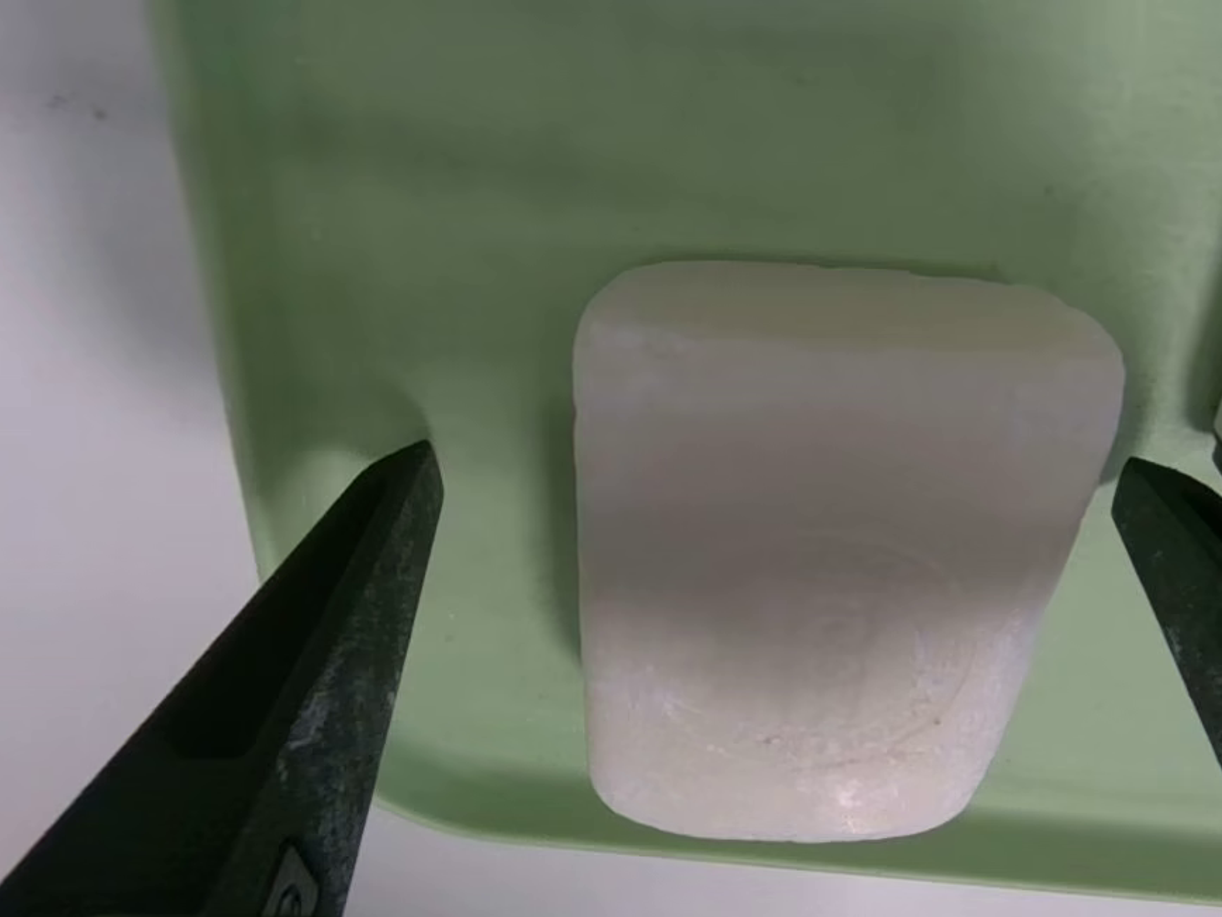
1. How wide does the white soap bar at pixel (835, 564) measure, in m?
0.058
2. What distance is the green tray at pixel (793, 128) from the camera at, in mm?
103
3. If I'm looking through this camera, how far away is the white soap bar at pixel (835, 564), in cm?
10.7
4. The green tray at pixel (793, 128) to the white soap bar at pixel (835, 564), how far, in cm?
5.0
